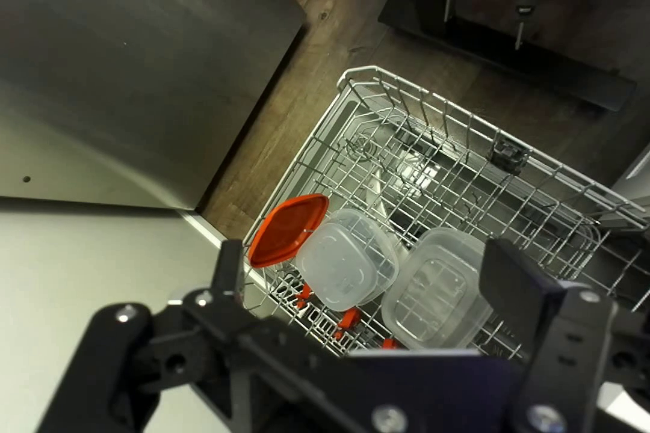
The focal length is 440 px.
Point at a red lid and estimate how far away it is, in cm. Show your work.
Position in the image: (296, 217)
Edge pixels: (255, 267), (314, 193)
Apparent size = sqrt((314 - 255)^2 + (267 - 193)^2) = 95 px
Physical size: about 17.4 cm
Depth = focal length * physical size / apparent size = 440 * 17.4 / 95 = 80.6 cm
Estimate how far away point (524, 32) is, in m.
1.182
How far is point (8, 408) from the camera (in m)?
0.537
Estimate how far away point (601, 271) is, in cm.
70.1
